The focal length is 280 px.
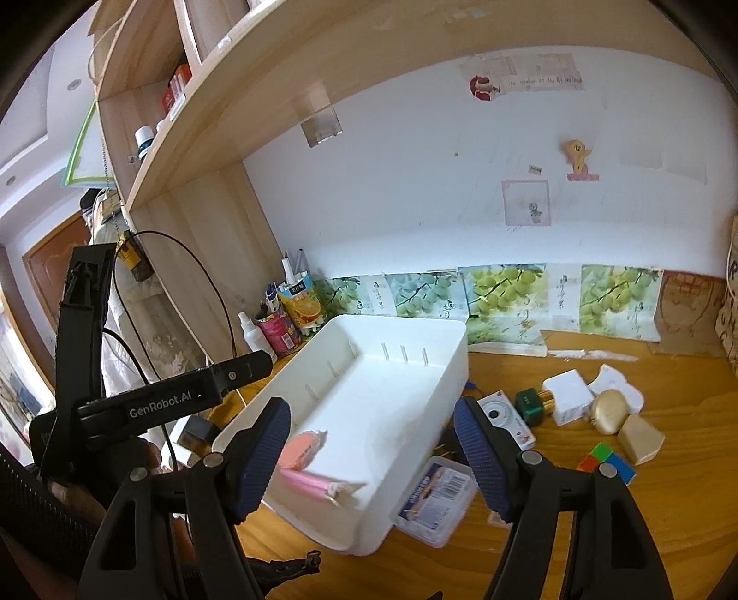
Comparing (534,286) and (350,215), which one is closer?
(534,286)

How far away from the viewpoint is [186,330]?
53.1cm

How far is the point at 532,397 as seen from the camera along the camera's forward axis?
284 mm

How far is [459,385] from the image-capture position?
1.156 feet

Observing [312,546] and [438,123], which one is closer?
[312,546]

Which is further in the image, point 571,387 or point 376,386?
point 376,386

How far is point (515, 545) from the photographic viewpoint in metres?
0.044

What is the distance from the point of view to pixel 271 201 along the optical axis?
0.577 meters

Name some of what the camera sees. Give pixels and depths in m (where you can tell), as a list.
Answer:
- wooden block (641, 443)
- green box (530, 406): 0.276 m
- colourful cube (606, 459)
- clear plastic box (436, 500)
- white plastic bin (455, 355): 0.323 m
- gold case (608, 410): 0.231 m

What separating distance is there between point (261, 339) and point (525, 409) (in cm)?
51.3

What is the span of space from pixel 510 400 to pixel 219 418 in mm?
530

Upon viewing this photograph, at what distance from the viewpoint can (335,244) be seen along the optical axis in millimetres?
572

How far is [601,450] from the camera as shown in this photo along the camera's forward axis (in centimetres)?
18.1

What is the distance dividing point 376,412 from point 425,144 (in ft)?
1.340

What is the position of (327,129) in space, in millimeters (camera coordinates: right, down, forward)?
(-81, -348, 414)

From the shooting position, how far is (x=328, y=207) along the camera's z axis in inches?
20.55

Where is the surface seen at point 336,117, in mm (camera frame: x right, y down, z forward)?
(-63, -358, 392)

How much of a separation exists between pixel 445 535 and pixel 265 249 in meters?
0.648
